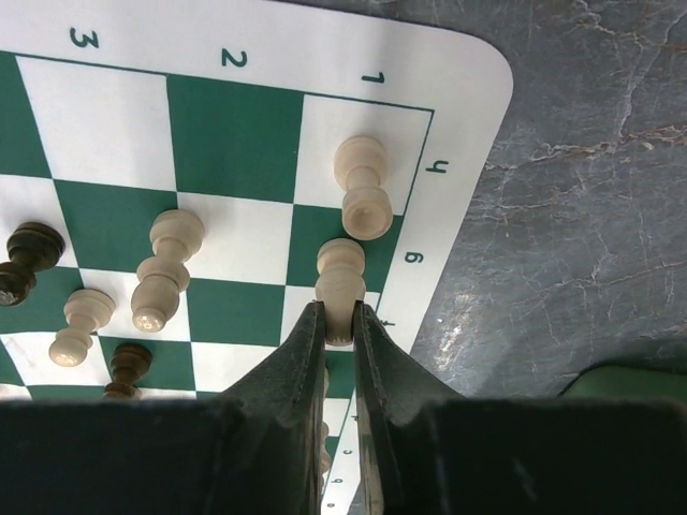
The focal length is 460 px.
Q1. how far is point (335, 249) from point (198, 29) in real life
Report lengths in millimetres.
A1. 77

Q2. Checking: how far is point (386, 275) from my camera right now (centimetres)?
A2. 17

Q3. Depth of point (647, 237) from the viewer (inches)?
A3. 7

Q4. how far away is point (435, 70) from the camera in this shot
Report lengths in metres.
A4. 0.13

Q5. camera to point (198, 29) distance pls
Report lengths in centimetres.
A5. 12

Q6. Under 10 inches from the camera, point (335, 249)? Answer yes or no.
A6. Yes.

